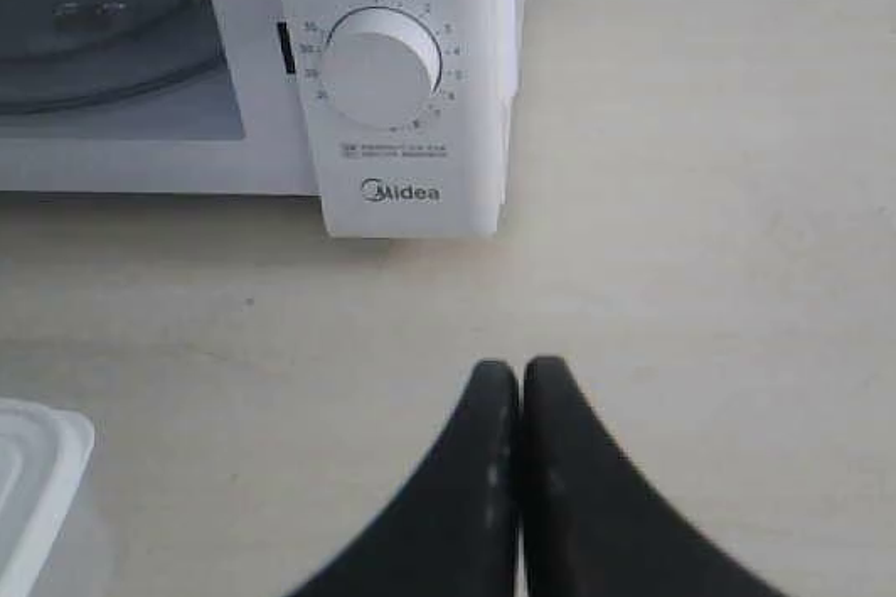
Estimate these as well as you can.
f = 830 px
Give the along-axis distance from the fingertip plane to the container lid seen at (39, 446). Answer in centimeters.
11.7 centimeters.
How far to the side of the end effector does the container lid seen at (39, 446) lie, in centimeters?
14.7 centimeters left.
